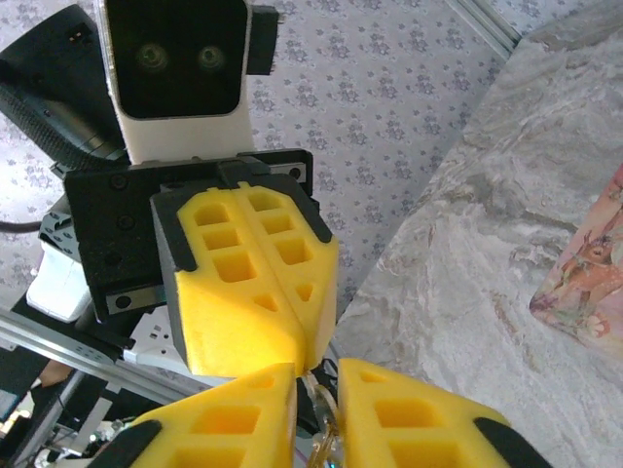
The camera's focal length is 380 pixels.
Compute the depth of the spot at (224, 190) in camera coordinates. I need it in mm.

The camera is 118 mm from the spot at (224, 190).

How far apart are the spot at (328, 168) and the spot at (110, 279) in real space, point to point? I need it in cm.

About 66.9 cm apart.

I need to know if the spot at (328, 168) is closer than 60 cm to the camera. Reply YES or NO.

NO

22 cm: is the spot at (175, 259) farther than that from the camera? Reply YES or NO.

NO

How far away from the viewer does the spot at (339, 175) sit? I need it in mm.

Approximately 785 mm.

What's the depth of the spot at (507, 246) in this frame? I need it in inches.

It's about 19.4 in away.

